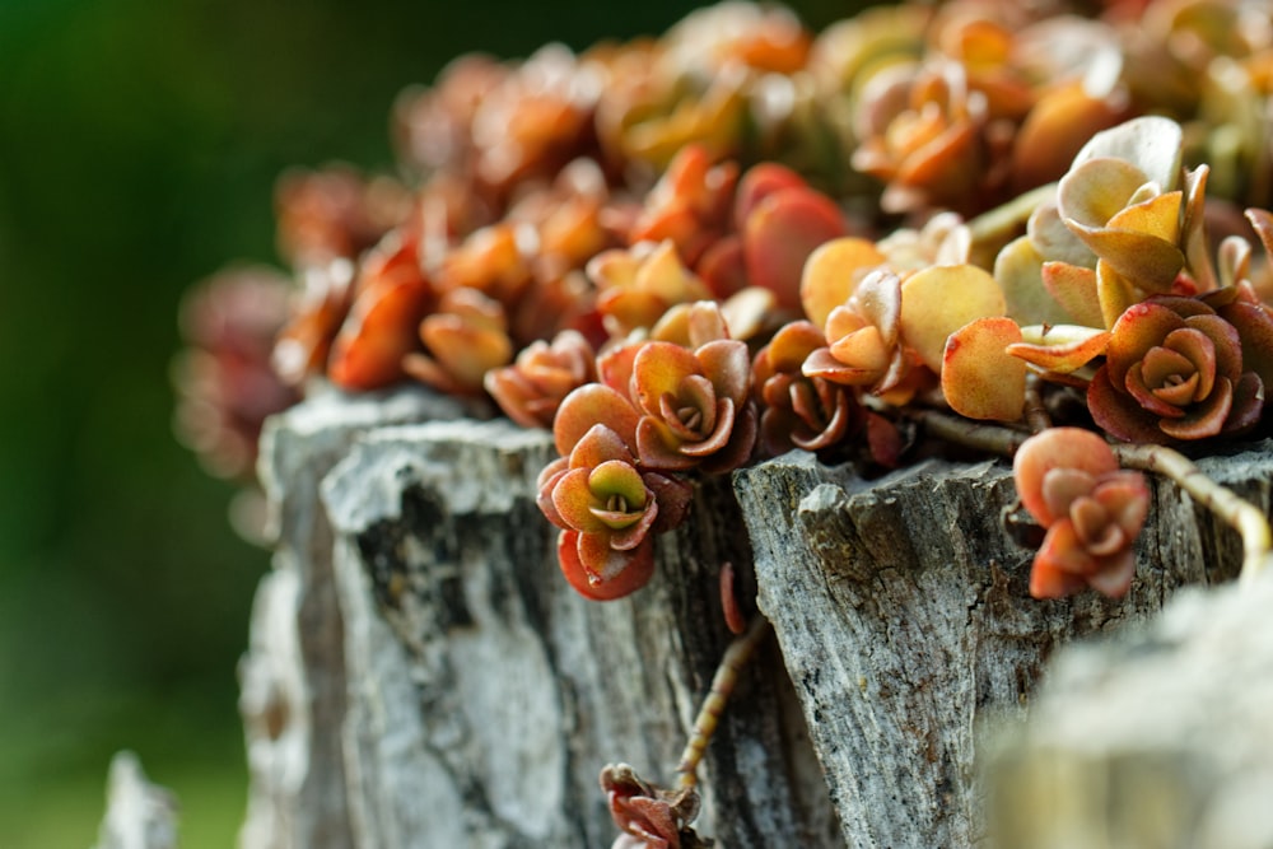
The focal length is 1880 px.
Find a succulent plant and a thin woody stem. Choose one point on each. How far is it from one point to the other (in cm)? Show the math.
Succulent plant: pixel (1174, 376), depth ≈ 24.9 cm
Thin woody stem: pixel (719, 698), depth ≈ 27.2 cm
Gap in the image plane ≈ 7.5 cm
Depth gap = 27.2 − 24.9 = 2.3 cm
Distance = √(gap in the image plane² + depth gap²) = √(7.5² + 2.3²) = 7.8 cm
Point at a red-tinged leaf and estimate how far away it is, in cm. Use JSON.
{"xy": [787, 239], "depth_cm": 31.0}
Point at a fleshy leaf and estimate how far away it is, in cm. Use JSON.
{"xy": [1141, 148], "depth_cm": 26.4}
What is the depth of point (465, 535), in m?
0.309
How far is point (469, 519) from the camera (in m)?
0.307
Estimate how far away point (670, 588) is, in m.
0.290
